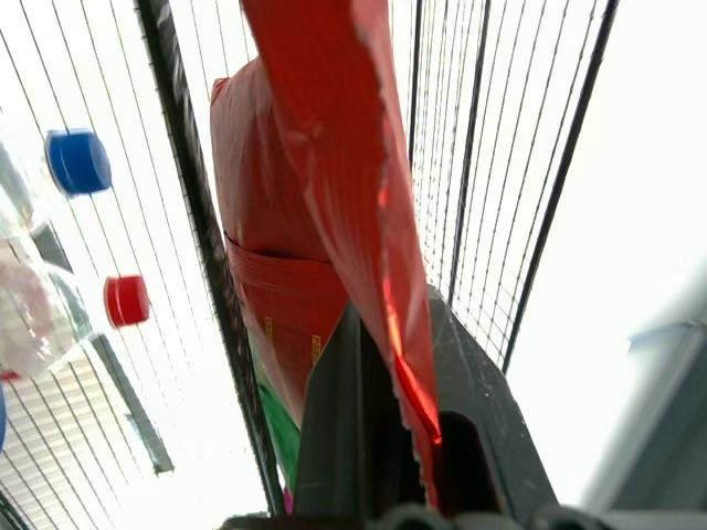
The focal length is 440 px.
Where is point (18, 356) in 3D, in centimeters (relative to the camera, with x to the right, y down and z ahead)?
(-16.4, 4.4, 21.0)

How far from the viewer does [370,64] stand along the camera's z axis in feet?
0.24

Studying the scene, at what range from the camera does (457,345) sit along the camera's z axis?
0.249 ft

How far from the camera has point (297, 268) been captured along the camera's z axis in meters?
0.12

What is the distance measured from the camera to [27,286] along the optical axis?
0.694 feet

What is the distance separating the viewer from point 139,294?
0.822ft

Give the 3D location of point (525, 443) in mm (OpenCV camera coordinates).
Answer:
(25, 26, 63)

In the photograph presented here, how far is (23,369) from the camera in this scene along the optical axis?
0.21 m

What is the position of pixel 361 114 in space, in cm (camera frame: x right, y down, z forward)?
(0.1, -2.7, 7.7)

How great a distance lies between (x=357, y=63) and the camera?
76 mm

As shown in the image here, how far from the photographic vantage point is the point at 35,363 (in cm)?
21.9

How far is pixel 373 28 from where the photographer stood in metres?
0.07
